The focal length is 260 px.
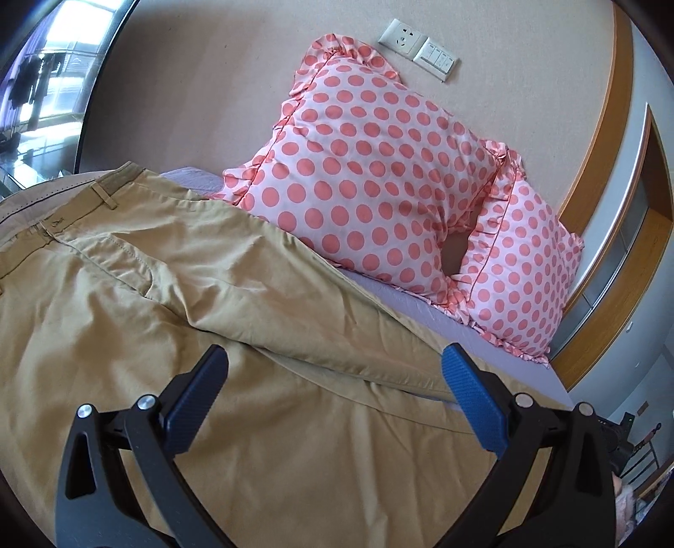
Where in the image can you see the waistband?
[84,186]

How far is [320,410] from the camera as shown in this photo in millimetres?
180

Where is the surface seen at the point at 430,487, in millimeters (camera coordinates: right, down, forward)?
(79, 178, 151)

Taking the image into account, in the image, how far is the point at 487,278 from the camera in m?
0.499

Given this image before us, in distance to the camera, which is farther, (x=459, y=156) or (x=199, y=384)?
(x=459, y=156)

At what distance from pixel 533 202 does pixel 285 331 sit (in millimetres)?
606

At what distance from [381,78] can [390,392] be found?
20.38 inches

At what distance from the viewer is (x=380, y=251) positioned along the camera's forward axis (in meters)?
0.409

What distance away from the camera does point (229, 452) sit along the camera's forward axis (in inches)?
4.63

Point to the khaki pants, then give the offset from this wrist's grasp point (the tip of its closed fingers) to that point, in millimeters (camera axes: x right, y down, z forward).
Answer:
(127, 295), offset (-158, -19, 17)

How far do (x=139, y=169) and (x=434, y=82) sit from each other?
0.601 meters

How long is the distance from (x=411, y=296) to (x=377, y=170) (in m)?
0.234

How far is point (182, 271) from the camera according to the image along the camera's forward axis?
21.3 cm

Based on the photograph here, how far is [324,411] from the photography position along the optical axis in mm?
181

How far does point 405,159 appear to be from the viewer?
416 millimetres

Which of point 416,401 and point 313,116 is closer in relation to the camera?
point 416,401

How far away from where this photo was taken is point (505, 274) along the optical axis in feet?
1.569

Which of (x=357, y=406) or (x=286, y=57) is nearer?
(x=357, y=406)

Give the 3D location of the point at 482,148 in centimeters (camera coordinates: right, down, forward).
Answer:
(31.2, -27.1, 43.9)
